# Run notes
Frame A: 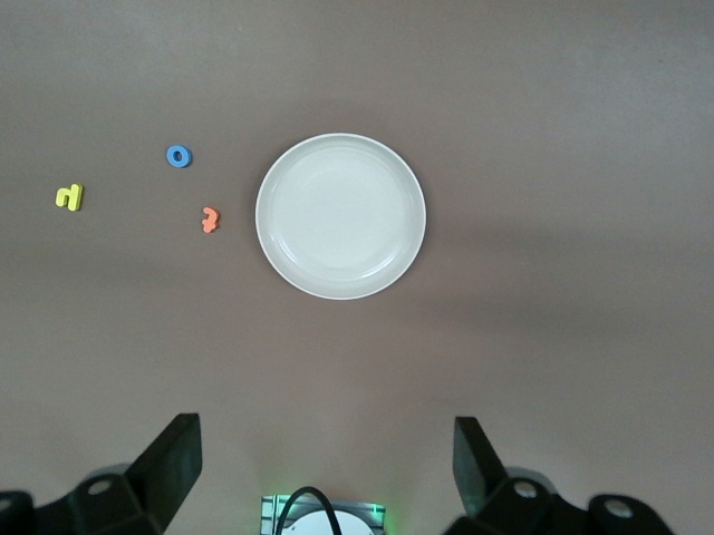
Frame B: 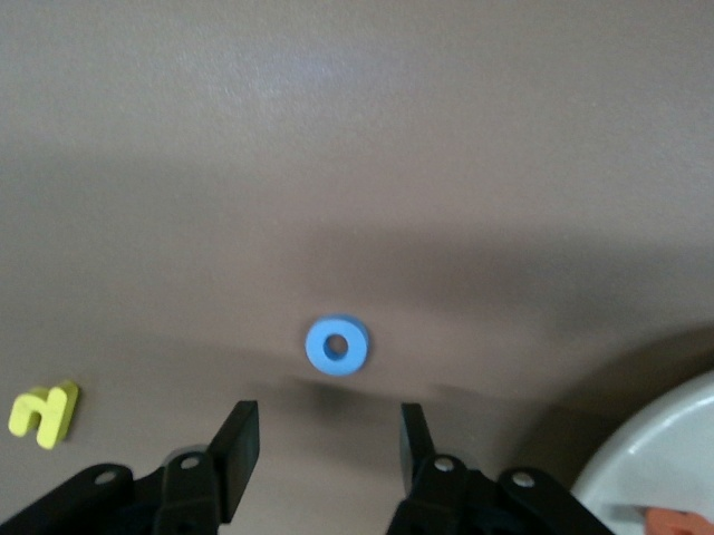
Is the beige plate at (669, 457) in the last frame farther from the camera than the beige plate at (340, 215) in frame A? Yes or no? No
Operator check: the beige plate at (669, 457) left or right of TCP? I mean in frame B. Right
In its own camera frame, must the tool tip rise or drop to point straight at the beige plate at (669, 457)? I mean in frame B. Down
